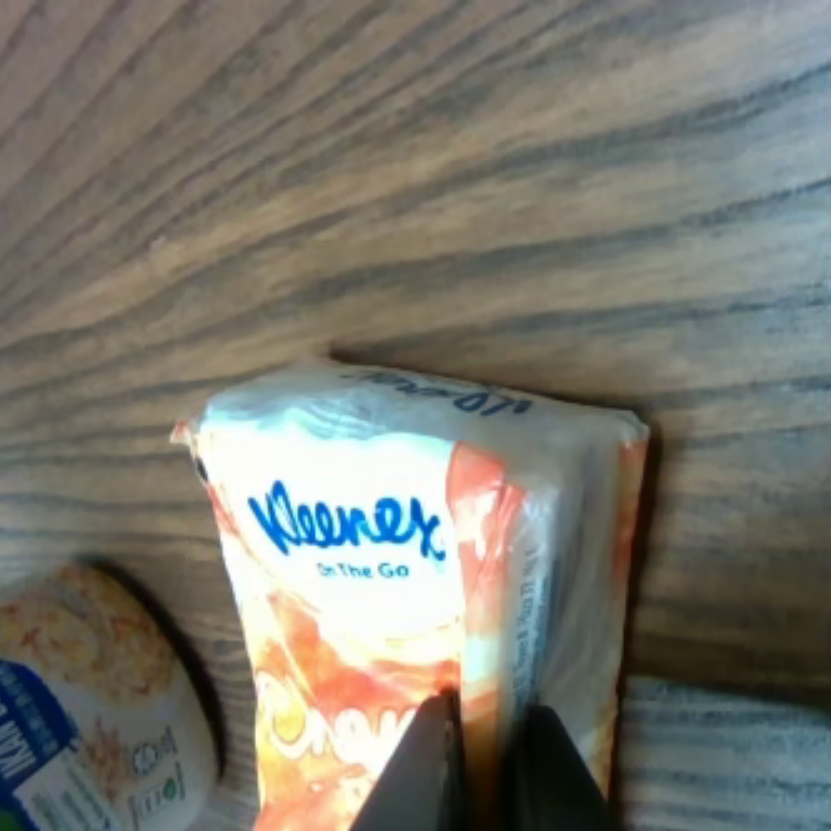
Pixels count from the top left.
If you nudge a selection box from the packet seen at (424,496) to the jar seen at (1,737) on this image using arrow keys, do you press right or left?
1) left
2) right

1

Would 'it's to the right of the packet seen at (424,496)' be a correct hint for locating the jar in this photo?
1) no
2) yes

1

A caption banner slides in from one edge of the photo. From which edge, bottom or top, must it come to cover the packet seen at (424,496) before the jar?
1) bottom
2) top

2

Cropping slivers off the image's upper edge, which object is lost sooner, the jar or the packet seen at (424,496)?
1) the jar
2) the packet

2

